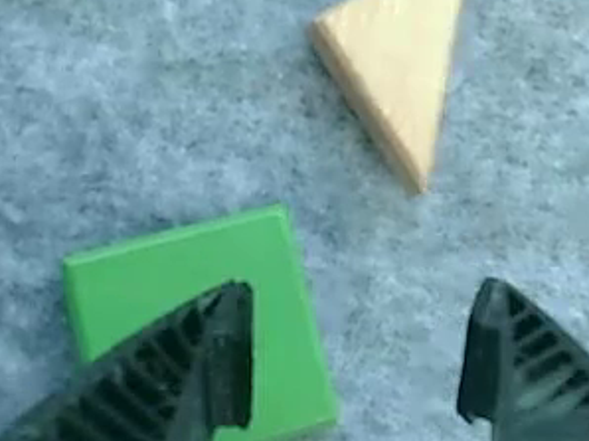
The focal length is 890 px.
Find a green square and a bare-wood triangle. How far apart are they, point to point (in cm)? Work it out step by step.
Green square: at (287, 349), depth ≈ 13.7 cm
Bare-wood triangle: at (402, 70), depth ≈ 14.9 cm
Offset in the image plane ≈ 4.8 cm
Depth offset = 14.9 - 13.7 = 1.2 cm
Distance = sqrt(offset in the image plane^2 + depth offset^2) = sqrt(4.8^2 + 1.2^2) = 4.9 cm
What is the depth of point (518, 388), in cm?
9.9
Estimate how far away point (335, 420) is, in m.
0.137
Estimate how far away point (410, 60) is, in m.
0.149
